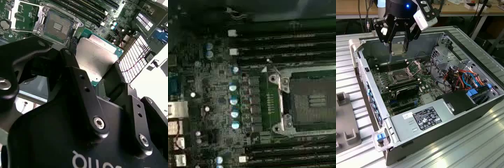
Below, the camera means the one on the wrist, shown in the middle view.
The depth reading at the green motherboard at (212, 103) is 355 millimeters.
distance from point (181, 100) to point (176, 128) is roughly 37 millimeters
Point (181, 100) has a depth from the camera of 351 millimeters.
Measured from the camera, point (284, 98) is 352 millimeters away.
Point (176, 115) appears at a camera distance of 325 millimeters.
